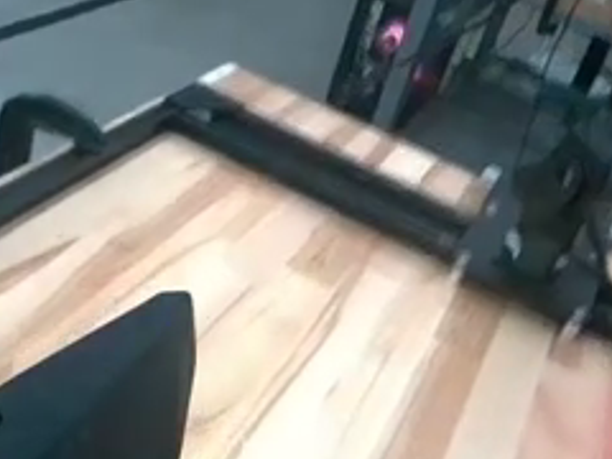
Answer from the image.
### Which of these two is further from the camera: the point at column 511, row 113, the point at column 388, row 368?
The point at column 511, row 113

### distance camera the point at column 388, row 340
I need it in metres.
0.647 metres

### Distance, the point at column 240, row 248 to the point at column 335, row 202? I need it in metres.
0.123 metres

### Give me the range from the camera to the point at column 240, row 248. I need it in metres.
0.694 metres

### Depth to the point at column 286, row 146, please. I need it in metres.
0.826 metres

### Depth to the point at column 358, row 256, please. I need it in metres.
0.728 metres

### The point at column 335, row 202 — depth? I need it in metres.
0.777 metres

